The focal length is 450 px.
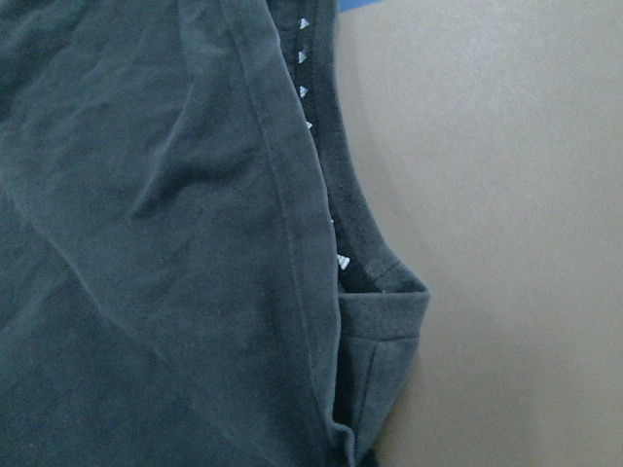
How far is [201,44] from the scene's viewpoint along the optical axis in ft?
0.853

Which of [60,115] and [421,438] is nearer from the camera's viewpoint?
[421,438]

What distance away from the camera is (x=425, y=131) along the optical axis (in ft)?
0.681

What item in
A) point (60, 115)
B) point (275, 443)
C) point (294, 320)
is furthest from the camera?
point (60, 115)

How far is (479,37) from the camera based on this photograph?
0.705 feet

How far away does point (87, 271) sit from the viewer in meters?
0.250

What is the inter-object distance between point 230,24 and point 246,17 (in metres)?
0.012

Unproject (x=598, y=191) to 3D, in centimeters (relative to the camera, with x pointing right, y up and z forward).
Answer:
(11.7, 1.7, 18.4)

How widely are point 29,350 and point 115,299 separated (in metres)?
0.060

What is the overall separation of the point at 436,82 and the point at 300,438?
174mm

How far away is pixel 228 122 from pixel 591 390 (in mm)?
205

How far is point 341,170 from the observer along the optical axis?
218 millimetres

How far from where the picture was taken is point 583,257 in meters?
0.179

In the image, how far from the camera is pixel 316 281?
210 mm

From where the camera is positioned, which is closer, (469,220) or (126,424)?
(469,220)

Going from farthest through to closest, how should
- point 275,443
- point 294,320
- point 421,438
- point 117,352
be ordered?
point 117,352 > point 294,320 > point 275,443 > point 421,438

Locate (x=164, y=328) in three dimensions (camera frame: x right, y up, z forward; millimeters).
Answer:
(-75, -49, 228)

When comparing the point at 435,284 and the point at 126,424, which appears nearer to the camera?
the point at 435,284

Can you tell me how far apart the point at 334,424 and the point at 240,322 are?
0.068 metres

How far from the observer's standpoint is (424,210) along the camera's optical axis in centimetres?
19.7

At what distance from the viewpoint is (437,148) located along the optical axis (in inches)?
8.04

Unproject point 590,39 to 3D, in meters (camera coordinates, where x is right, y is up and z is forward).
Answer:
(0.125, 0.087, 0.202)

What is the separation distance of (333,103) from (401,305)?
10.3 centimetres
